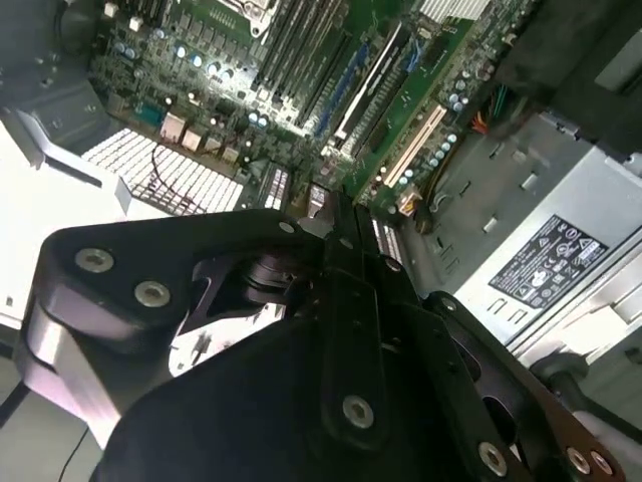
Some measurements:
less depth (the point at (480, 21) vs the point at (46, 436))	point at (480, 21)
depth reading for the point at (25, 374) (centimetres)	8
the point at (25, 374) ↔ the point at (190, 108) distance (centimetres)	33
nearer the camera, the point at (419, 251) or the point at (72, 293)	point at (72, 293)
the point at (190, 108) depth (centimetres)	37
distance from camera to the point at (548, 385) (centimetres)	54
